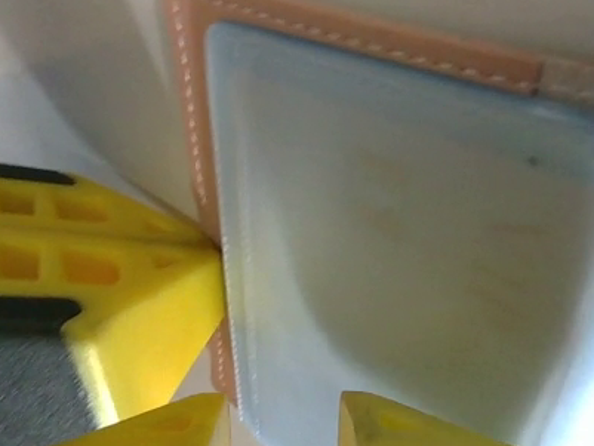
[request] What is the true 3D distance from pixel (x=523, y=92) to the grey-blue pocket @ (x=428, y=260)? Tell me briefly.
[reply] Measured in 3D, the distance from pixel (x=523, y=92) to the grey-blue pocket @ (x=428, y=260) is 2.4 centimetres.
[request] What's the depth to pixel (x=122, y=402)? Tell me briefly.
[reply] Pixel (x=122, y=402) lies at roughly 9.7 centimetres from the camera.
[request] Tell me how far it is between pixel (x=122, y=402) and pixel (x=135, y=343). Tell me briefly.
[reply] The segment joining pixel (x=122, y=402) and pixel (x=135, y=343) has a length of 1.0 centimetres.
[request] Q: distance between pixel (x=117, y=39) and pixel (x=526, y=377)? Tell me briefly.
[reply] Straight-line distance, pixel (x=117, y=39) to pixel (x=526, y=377): 9.3 centimetres.
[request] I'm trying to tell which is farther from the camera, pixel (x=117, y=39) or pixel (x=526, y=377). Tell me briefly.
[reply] As for pixel (x=117, y=39) and pixel (x=526, y=377), the farther away is pixel (x=117, y=39).
